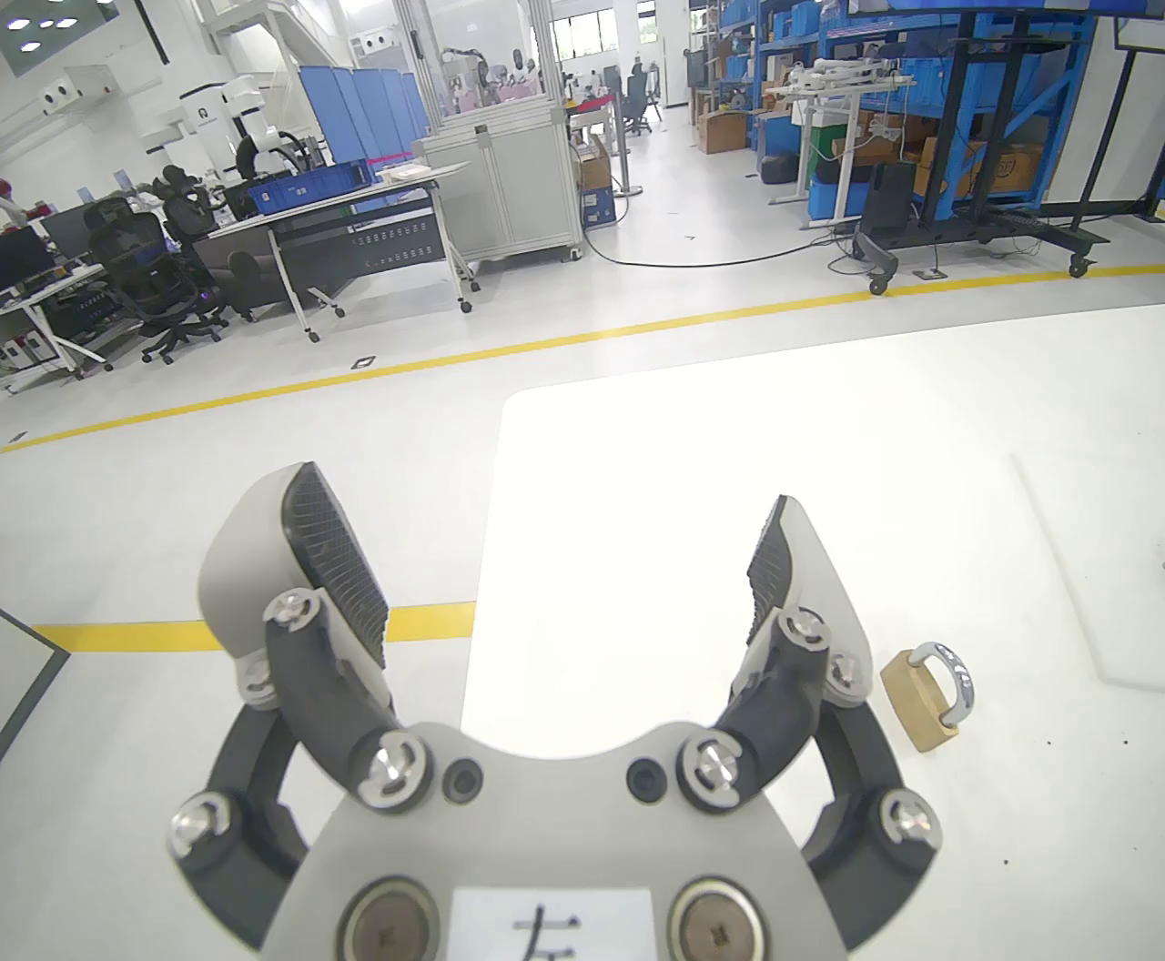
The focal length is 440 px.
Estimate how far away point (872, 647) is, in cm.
26.3
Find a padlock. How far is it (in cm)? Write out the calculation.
Pixel: (924, 712)
Opposite edges: (896, 710), (969, 674)
Apparent span = √((969 - 896)² + (710 - 674)²) = 81 px
Real span ≈ 4.2 cm
Distance = focal length · real span / apparent span = 440 · 4.2 / 81 = 22.8 cm
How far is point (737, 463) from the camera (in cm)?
38.7
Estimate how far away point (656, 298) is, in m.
2.248
